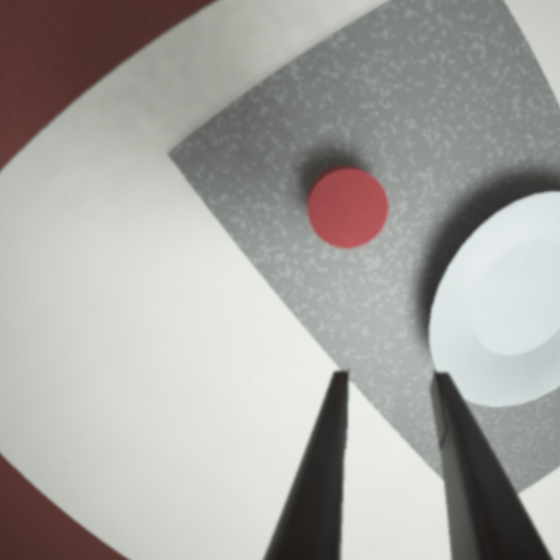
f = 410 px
The distance from the cap seen at (346, 206) to pixel (231, 529) is 0.31 metres.
The distance of pixel (152, 32) from the plate seen at (527, 298) is about 1.06 metres.
From where the picture was taken, the cap seen at (346, 206) is about 0.20 metres away.
The estimated depth of the plate seen at (527, 298) from the camera is 0.23 metres.
The real-world distance between pixel (358, 157) and pixel (374, 265) is approximately 0.06 metres.
Looking through the camera, pixel (231, 529) is about 0.33 metres away.
In this image, the depth of pixel (268, 513) is roughly 0.32 metres.
The distance between the lens and pixel (97, 350) is 0.26 metres.
